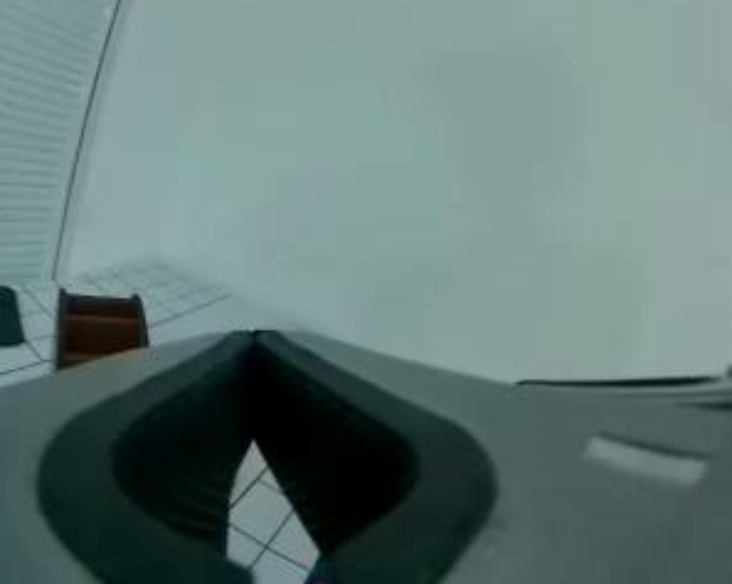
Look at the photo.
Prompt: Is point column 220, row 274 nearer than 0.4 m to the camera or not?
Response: Nope.

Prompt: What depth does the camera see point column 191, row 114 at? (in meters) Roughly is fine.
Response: About 0.76 m.

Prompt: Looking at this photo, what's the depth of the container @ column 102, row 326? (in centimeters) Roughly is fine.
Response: About 39 cm.

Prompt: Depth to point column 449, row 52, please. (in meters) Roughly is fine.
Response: About 0.64 m.

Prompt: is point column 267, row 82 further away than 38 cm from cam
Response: Yep.

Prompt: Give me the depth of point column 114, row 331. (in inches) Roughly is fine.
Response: About 16 in.

